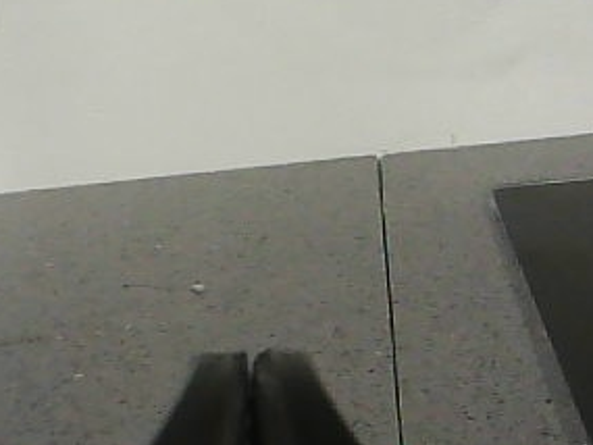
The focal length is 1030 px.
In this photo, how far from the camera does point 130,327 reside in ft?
1.54

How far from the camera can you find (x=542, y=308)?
17.20 inches

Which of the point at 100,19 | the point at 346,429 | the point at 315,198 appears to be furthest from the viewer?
the point at 100,19

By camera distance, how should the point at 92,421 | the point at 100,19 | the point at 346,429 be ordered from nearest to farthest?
the point at 346,429
the point at 92,421
the point at 100,19

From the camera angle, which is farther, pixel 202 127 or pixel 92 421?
pixel 202 127

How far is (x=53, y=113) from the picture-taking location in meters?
0.68

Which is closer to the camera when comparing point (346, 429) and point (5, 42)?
point (346, 429)

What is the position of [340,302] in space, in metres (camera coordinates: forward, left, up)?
(0.471, -0.020, -0.037)

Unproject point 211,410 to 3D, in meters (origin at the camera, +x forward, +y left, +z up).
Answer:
(0.100, 0.008, -0.018)

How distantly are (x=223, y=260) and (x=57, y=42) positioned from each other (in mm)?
223

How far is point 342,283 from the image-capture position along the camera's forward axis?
1.610 feet

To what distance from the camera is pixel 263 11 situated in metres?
0.65

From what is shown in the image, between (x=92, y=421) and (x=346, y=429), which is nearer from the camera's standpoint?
(x=346, y=429)

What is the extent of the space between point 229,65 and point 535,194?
0.21 m

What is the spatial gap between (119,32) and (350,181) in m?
0.18

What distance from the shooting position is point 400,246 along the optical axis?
52.7 centimetres

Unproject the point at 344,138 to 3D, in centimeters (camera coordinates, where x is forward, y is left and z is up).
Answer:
(67.4, -3.1, 5.5)

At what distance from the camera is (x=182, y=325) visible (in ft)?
1.53

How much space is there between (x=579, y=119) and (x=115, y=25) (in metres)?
0.30

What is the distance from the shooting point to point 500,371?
39.6cm

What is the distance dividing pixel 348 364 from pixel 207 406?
31.6 cm

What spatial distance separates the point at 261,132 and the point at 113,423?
12.56 inches

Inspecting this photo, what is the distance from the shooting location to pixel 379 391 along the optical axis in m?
0.39
